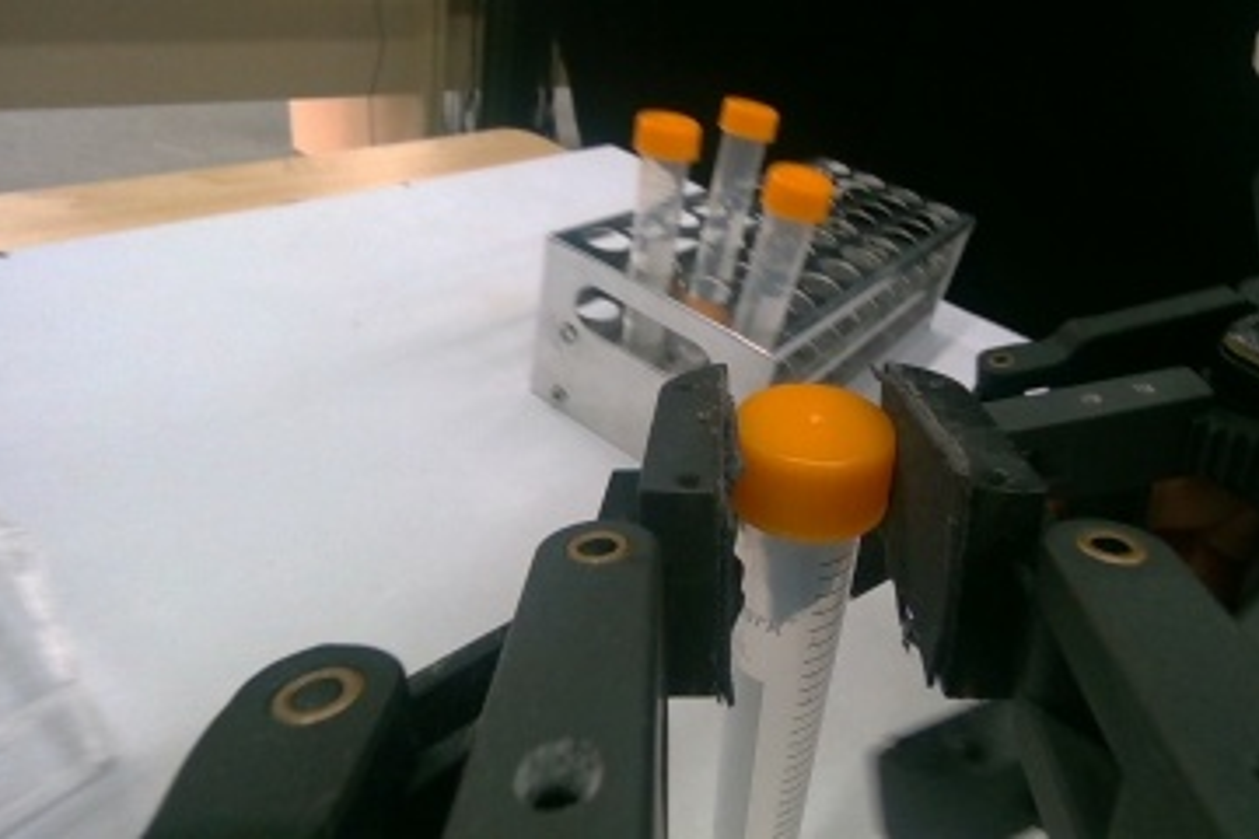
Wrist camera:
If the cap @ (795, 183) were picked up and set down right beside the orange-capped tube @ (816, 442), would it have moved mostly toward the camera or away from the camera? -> toward the camera
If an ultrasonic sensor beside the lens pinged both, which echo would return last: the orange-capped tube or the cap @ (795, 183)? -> the cap
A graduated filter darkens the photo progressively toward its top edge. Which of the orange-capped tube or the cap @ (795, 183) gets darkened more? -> the cap
